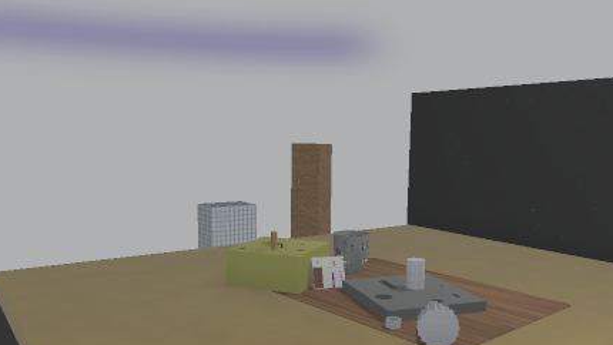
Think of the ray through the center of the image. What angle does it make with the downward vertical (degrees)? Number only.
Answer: 86
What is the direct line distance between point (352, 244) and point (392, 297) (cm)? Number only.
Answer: 19.3
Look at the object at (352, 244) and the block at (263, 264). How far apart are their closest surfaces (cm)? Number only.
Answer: 2.2
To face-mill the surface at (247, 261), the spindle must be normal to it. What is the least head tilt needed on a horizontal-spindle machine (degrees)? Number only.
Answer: 0
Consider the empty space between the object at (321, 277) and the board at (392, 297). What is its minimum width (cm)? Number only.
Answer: 1.1
